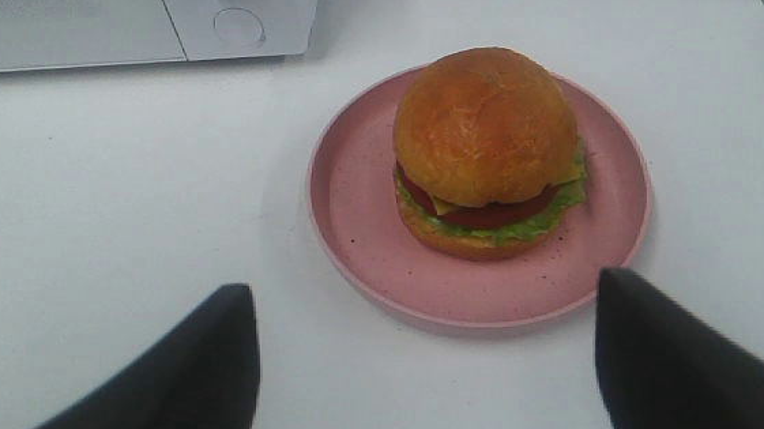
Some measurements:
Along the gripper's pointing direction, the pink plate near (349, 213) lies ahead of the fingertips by 266 millimetres.
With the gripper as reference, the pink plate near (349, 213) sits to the left.
